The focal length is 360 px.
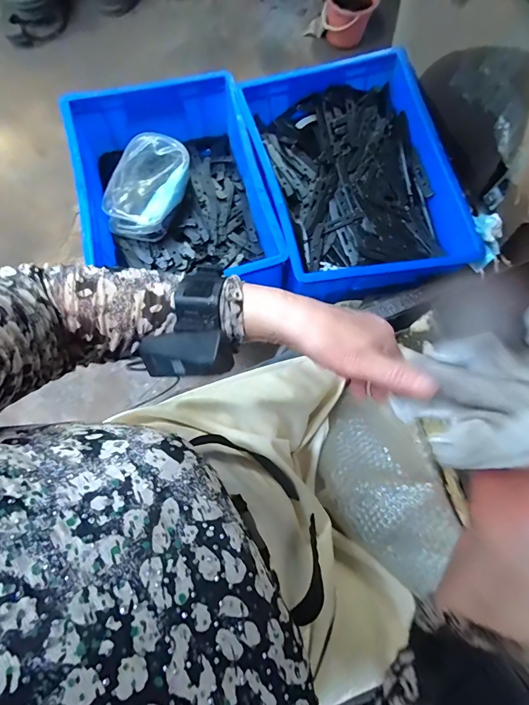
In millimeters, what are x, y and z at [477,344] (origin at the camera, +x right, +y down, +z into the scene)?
(172, -6, 288)

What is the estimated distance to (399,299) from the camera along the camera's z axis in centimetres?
60.3

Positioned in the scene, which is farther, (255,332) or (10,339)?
(255,332)

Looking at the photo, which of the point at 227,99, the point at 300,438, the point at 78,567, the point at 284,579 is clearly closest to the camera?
the point at 78,567

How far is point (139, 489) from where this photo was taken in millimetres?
185

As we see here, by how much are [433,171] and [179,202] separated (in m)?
0.450

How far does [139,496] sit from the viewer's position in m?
0.183

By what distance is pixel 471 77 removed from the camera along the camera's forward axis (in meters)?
0.519

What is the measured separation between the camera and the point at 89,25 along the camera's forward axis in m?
1.728

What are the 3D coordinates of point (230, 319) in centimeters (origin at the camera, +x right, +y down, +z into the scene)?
(-2.7, -2.6, 27.9)

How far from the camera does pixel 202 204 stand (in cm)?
67.7

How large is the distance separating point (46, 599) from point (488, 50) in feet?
2.345

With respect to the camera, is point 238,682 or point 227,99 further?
point 227,99

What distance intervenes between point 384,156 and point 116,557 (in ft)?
2.350

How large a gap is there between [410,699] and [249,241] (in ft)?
2.132

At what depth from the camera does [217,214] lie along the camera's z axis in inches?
26.94

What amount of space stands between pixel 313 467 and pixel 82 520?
0.498 meters

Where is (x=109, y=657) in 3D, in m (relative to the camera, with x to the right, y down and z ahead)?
(-0.063, 0.123, 0.144)

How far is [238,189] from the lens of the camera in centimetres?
70.2

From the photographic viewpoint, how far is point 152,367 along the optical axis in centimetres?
27.5

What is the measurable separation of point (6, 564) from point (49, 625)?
29mm

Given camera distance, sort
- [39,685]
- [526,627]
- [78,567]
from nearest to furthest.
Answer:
1. [39,685]
2. [78,567]
3. [526,627]
